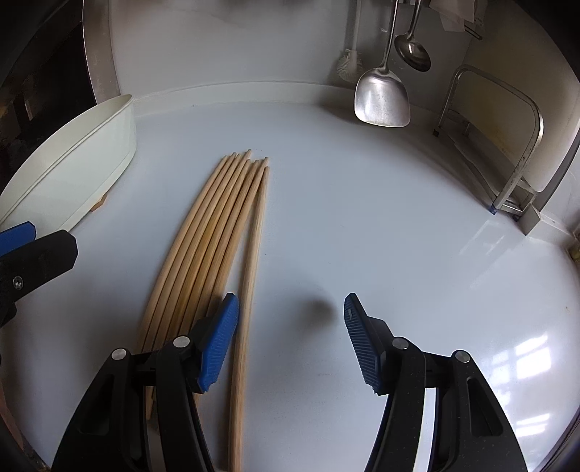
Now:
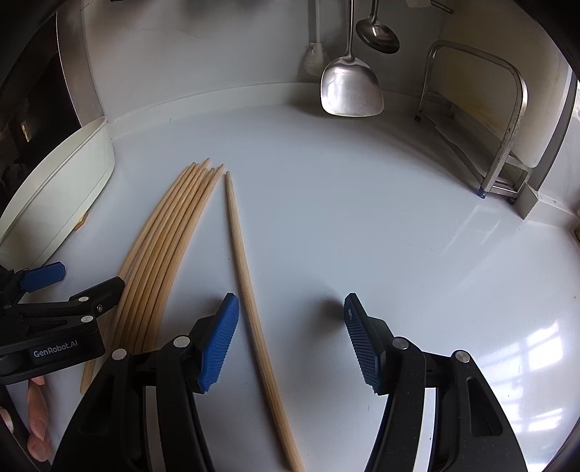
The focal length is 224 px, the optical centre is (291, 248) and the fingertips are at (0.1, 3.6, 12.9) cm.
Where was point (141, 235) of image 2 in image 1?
[184, 221]
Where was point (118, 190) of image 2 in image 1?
[139, 174]
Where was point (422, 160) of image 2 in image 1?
[442, 175]
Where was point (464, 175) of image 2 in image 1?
[478, 192]
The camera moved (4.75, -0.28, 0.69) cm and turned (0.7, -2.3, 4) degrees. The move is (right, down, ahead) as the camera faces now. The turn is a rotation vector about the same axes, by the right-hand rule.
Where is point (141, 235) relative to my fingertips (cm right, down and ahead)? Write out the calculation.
Match in image 1: (184, 221)
Lens distortion: too large to triangulate
Depth ≈ 15.8 cm
Right of the camera ≈ -12.6 cm
Down from the camera ≈ -1.1 cm
Offset = (right, down, depth) − fingertips = (-12.6, -1.1, 15.8) − (0.1, 3.6, 12.9) = (-12.7, -4.7, 2.9) cm
Between the fingers? no
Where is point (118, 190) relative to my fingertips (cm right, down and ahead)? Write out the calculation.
Match in image 1: (139, 174)
Lens distortion: too large to triangulate
Depth ≈ 21.0 cm
Right of the camera ≈ -21.6 cm
Down from the camera ≈ -7.2 cm
Offset = (right, down, depth) − fingertips = (-21.6, -7.2, 21.0) − (0.1, 3.6, 12.9) = (-21.7, -10.8, 8.1) cm
Between the fingers? no
